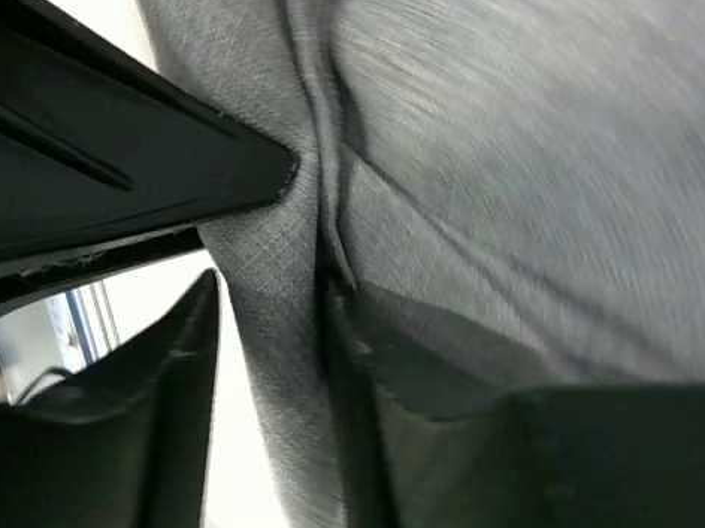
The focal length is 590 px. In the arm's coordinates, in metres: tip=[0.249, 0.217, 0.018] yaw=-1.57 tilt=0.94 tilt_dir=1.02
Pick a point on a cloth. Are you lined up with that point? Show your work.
Cloth: at (495, 44)
Where the gripper would land if it went straight down: (270, 290)
Offset right in the image ≈ 0.045 m
Offset up in the image ≈ 0.065 m
Image right, in the arm's axes = (cos(yaw), sin(yaw)) = (cos(-1.57), sin(-1.57)) = (0.001, -1.000)
Image up, in the arm's axes = (-sin(yaw), cos(yaw)) = (1.000, 0.001)
Move = offset right × image right + offset up × image up = 0.045 × (0.001, -1.000) + 0.065 × (1.000, 0.001) = (0.065, -0.045) m
Target = tip + move = (0.249, 0.217) + (0.065, -0.045) = (0.314, 0.172) m
Distance to move = √(0.065² + (-0.045)²) = 0.079 m
Lined up (within 0.02 m)? 0.079 ≥ 0.02, so no
